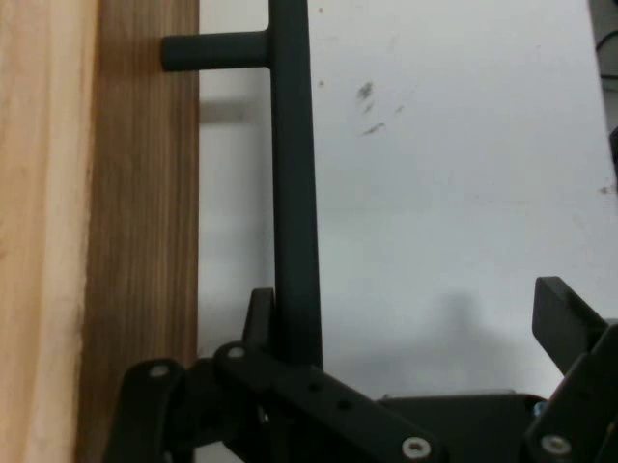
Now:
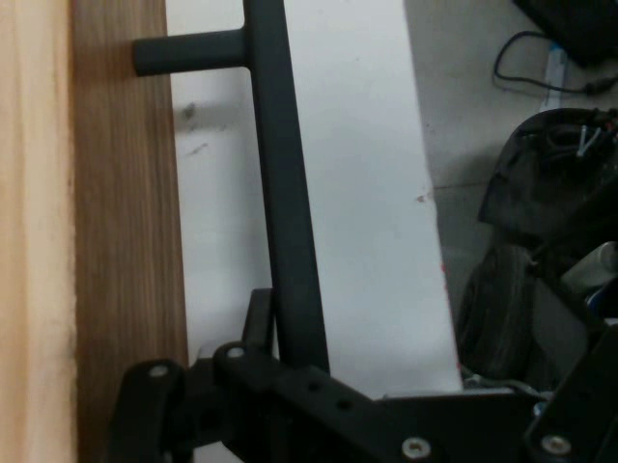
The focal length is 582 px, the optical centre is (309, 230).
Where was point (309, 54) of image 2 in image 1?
[490, 40]
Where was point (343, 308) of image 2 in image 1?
[526, 296]
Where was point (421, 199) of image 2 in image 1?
[604, 190]
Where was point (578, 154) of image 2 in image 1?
out of view
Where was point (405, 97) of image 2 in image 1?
[590, 88]
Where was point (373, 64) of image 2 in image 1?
[557, 53]
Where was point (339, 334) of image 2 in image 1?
[522, 321]
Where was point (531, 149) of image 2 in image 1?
out of view
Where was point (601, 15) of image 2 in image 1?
out of view
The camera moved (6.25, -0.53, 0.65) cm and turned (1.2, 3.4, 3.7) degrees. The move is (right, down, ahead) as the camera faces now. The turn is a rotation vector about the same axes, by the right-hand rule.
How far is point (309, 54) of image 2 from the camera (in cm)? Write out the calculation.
In image 1: (490, 40)
Lens distortion: small
Without the rotation = (490, 40) rotated by (-1.2, -3.4, -3.7) degrees = (440, 46)
Parallax in x = 440 - 309 = 131 px
Pixels from centre = 440 - 309 = 131 px
Depth = (focal length * move right - pixels from centre * move ahead) / parallax = (582 * 6.25 - 131 * 0.65) / 131 = (3637.5 - 85.15) / 131 = 3552.35 / 131 = 27.1 cm
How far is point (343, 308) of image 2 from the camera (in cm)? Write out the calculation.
In image 1: (526, 296)
Lens distortion: small
Without the rotation = (526, 296) rotated by (-1.2, -3.4, -3.7) degrees = (492, 294)
Parallax in x = 492 - 343 = 149 px
Pixels from centre = 492 - 309 = 183 px
Depth = (focal length * move right - pixels from centre * move ahead) / parallax = (582 * 6.25 - 183 * 0.65) / 149 = (3637.5 - 118.95) / 149 = 3518.55 / 149 = 23.6 cm
